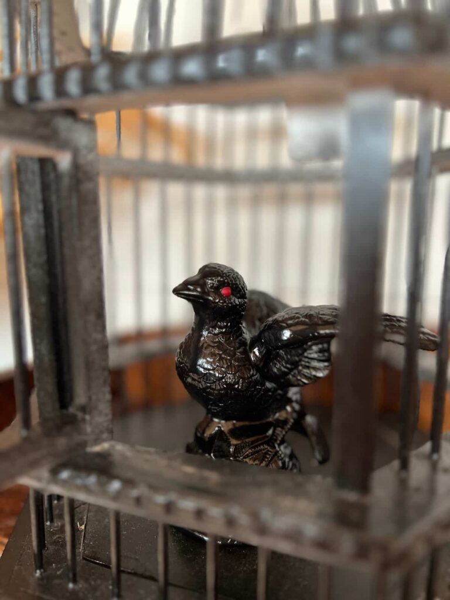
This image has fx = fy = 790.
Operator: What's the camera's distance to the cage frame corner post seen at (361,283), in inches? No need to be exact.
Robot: Close to 9 in.
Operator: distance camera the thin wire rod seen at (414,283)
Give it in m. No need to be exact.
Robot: 0.26 m or so.
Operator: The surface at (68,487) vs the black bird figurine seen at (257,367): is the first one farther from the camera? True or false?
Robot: False
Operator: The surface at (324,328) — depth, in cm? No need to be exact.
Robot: The depth is 30 cm.
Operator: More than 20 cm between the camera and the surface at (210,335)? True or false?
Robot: True
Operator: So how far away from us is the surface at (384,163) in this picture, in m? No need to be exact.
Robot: That's 0.23 m.
